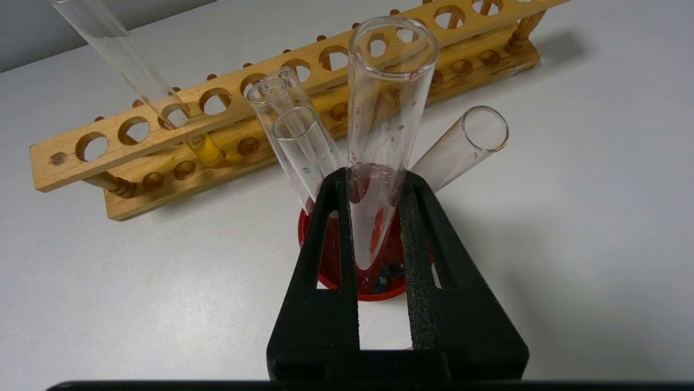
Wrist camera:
Operator: Tell me: the point at x=25, y=50 or the wooden rack at x=82, y=168, which is nearer the camera?
Robot: the wooden rack at x=82, y=168
Operator: Find the distance between the point at x=288, y=364 and the camera. Give it in centimeters. A rough figure will do. Don't use digits.
Robot: seven centimetres
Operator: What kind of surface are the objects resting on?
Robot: They are resting on a plain, smooth white surface.
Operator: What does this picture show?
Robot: A black gripper holds a clear glass tube above a red container with other tubes in it, near a wooden rack that has a tube with yellow liquid in it.
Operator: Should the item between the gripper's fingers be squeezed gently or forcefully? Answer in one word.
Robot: Gently
